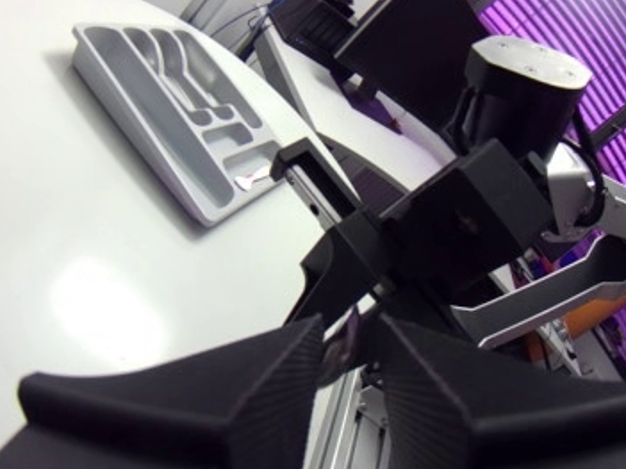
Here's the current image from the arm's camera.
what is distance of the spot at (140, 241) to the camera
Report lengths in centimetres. 41.7 centimetres
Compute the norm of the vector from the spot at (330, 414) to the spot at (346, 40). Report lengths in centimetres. 107.7 centimetres
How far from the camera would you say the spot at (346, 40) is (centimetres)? 114.4 centimetres
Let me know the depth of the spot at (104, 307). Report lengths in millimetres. 341 millimetres
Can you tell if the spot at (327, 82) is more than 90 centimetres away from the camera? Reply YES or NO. YES
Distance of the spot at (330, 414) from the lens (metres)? 0.437 metres
